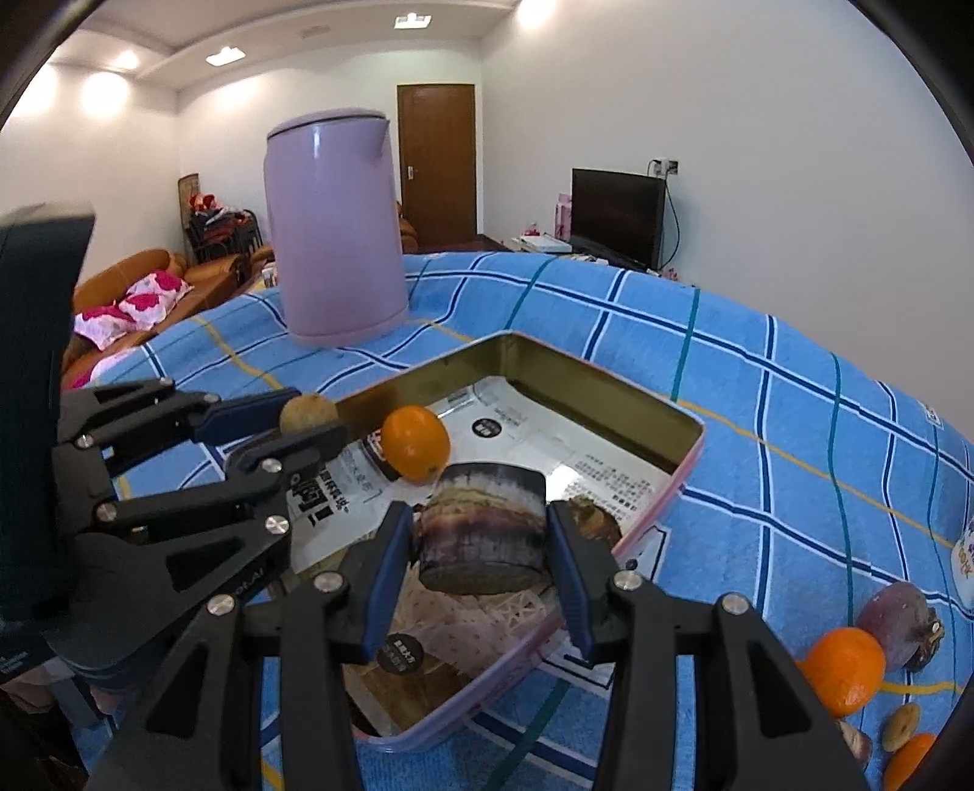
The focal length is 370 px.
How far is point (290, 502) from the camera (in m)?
0.179
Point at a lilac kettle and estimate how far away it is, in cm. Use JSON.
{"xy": [329, 185], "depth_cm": 25.6}
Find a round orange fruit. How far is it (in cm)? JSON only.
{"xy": [414, 437], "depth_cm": 18.8}
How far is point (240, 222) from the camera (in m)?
2.886
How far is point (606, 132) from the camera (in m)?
1.598
